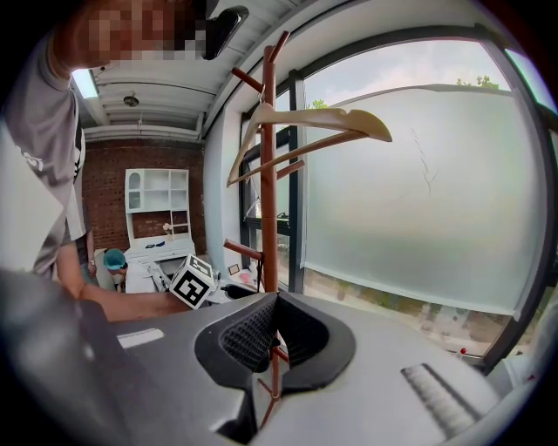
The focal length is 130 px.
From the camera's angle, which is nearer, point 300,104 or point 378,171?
point 378,171

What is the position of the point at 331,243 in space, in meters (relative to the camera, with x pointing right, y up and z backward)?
(0.389, -0.137, -0.936)

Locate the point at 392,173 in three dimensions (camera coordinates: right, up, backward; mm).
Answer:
(645, 292, -585)

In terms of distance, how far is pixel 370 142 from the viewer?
63.9cm

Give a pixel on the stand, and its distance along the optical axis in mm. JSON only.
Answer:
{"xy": [268, 165], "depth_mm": 201}

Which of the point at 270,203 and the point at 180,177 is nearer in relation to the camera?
the point at 270,203

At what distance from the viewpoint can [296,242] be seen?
1027 millimetres

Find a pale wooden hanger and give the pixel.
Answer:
(317, 122)

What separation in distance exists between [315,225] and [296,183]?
35.8 cm

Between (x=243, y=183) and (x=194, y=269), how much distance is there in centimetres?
160.0

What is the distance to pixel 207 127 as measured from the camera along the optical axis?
1849 millimetres

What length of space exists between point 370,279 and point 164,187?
2790 mm

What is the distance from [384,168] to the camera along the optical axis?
616mm

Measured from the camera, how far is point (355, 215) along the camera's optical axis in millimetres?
788

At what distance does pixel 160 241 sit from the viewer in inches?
63.62

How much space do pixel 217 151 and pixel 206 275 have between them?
6.144 ft

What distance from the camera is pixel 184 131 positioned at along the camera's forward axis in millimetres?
1629

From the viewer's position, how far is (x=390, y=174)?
23.52 inches

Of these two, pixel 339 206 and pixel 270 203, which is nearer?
pixel 270 203
